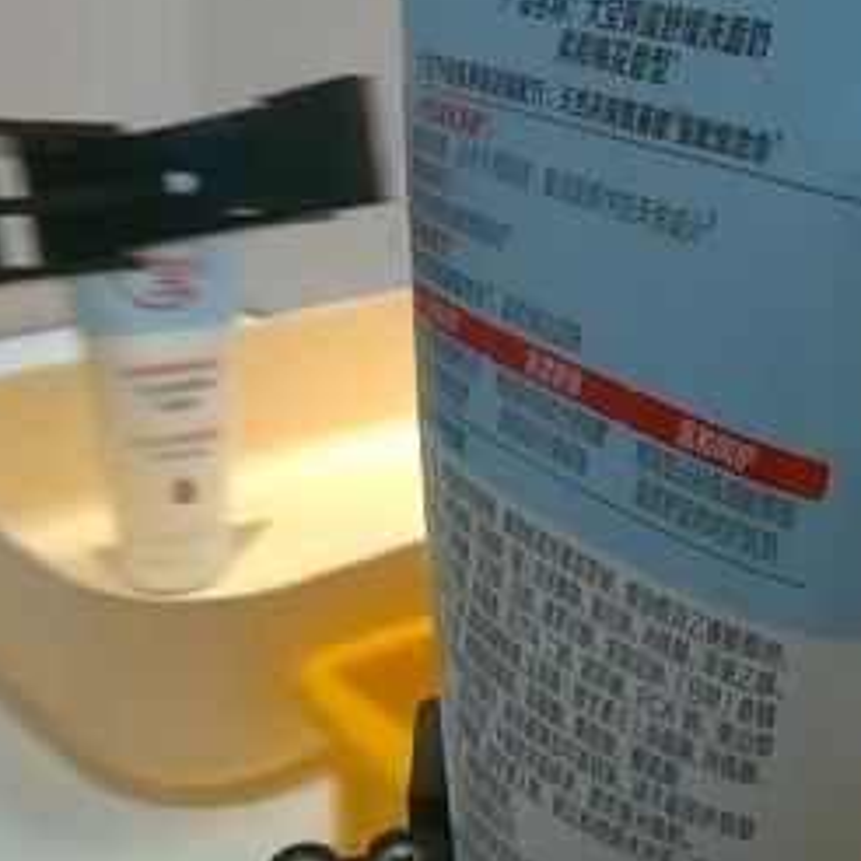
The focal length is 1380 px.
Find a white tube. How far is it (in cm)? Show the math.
Location: (155, 320)
Endpoints: (99, 420), (229, 420)
Span in the image = 229 − 99 = 130 px
Real span ≈ 5.1 cm
Distance = focal length × real span ÷ span in the image = 1380 × 5.1 ÷ 130 = 54.1 cm
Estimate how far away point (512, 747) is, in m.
0.126
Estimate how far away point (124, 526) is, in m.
0.575
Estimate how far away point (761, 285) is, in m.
0.097
